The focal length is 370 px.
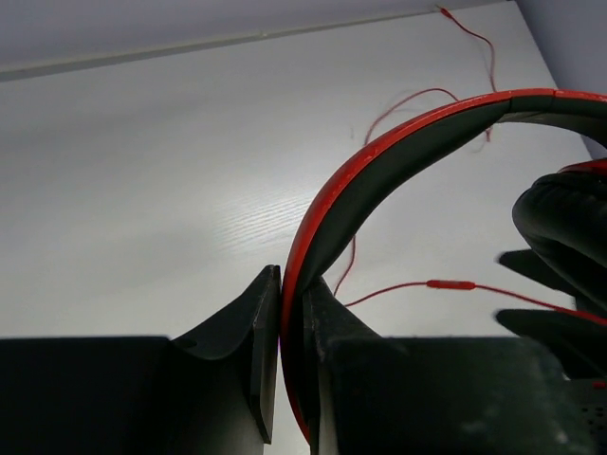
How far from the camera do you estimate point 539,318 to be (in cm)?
28.5

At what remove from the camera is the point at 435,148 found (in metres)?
0.12

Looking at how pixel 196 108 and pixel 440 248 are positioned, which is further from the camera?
pixel 440 248

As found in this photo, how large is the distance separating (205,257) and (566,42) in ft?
2.49

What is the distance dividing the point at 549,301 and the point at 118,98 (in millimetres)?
729

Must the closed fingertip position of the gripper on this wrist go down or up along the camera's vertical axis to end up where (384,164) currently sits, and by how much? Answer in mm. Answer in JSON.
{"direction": "up", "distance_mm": 37}

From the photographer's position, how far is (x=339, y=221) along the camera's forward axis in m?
0.12

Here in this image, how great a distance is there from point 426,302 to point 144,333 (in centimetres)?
39.1

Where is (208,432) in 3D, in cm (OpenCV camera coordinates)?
(-0.9, 1.8, 3.4)

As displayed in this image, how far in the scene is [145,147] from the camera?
501 mm

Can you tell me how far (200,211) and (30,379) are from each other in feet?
1.60

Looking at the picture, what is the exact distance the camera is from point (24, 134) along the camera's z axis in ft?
1.54

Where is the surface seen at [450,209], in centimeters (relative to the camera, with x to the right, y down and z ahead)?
(23.3, -3.7, 59.5)

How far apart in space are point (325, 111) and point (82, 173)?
0.35 metres

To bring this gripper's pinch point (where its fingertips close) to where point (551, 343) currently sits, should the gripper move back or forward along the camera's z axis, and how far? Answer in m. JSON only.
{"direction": "forward", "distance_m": 0.134}

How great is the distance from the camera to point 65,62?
0.50 meters

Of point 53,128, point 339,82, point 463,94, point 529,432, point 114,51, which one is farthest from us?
point 463,94

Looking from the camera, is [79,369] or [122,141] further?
[122,141]

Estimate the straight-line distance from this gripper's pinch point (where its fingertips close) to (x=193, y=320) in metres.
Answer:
0.36

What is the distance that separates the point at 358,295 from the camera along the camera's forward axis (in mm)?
530

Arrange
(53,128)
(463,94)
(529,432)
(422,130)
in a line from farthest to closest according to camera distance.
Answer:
(463,94) > (53,128) > (422,130) > (529,432)

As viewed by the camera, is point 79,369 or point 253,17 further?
point 253,17

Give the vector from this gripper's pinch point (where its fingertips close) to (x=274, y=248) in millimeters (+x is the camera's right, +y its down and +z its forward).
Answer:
(-38, 6, 365)

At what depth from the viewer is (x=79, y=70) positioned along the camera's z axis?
1.649ft

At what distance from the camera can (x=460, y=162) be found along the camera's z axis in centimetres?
61.8

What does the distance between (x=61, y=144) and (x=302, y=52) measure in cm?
37.5

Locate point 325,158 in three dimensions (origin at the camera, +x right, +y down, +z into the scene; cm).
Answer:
(3.0, -11.2, 56.2)
